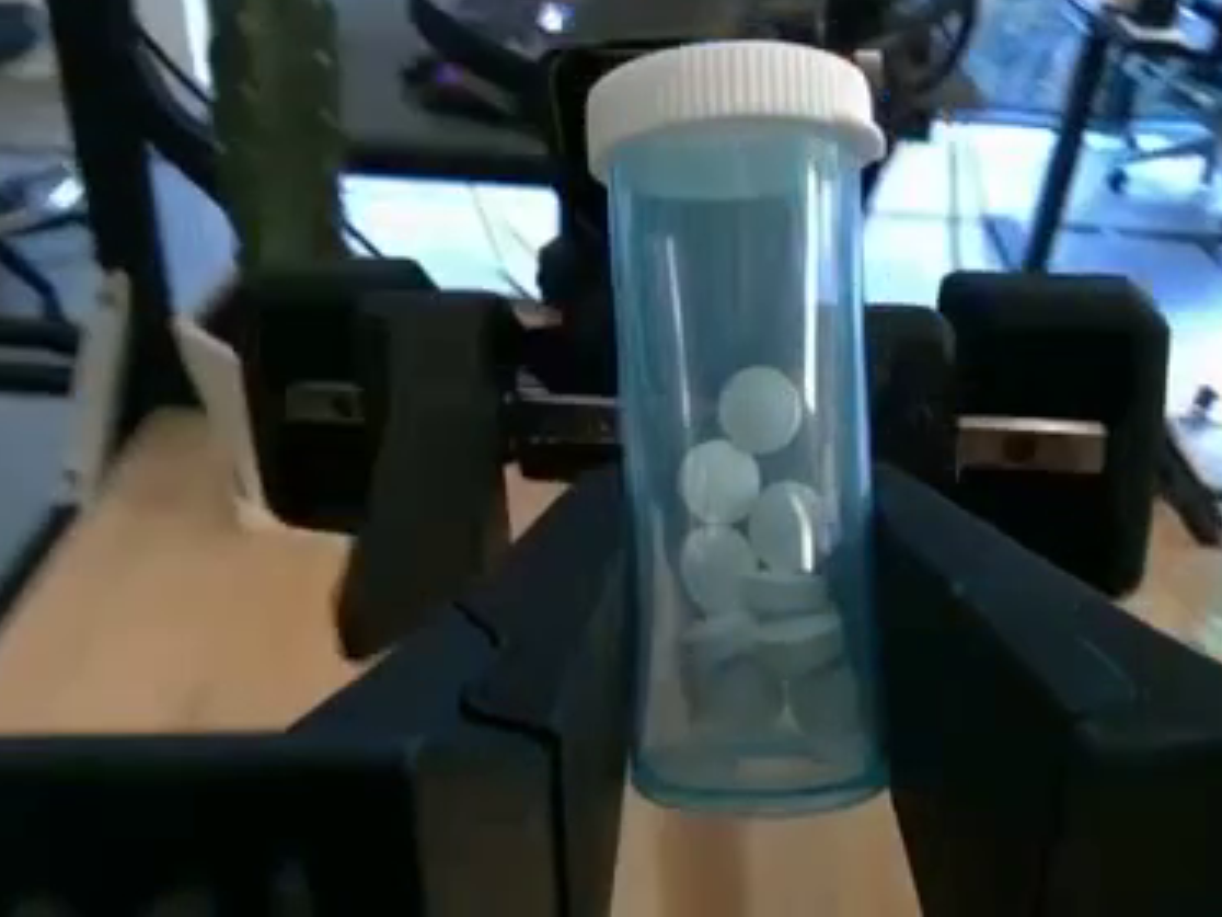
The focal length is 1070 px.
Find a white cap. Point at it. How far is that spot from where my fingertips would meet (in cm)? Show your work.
Where the fingertips would meet: at (753, 508), depth ~ 10.9 cm
White cap: at (681, 90), depth ~ 9.2 cm
Ahead = object depth - fingertip depth = 9.2 - 10.9 = -1.7 cm
Right of the fingertips ~ -0.8 cm
Down from the fingertips ~ -3.9 cm
Total distance = sqrt(ahead**2 + right**2 + down**2) = sqrt((-1.7)**2 + (-0.8)**2 + (-3.9)**2) = 4.3 cm
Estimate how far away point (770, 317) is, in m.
0.092
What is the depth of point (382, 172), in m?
1.076
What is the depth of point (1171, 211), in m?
3.477
